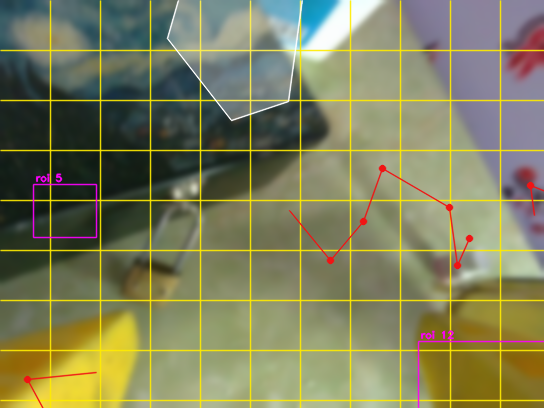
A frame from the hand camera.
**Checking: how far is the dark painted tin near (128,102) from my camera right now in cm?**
17.4 centimetres

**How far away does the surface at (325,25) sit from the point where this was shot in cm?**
35.8 centimetres

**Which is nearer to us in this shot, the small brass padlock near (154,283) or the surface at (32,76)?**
the surface at (32,76)

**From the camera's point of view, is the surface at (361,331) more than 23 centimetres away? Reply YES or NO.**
YES

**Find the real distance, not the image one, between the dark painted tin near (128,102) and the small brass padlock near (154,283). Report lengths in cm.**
10.8 centimetres

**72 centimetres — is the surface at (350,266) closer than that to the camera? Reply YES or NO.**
YES

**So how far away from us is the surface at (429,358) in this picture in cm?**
8.2 centimetres

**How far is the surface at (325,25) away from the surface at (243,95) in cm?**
20.3 centimetres

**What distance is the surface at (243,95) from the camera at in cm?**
21.6 centimetres

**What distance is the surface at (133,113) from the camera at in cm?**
17.2 centimetres

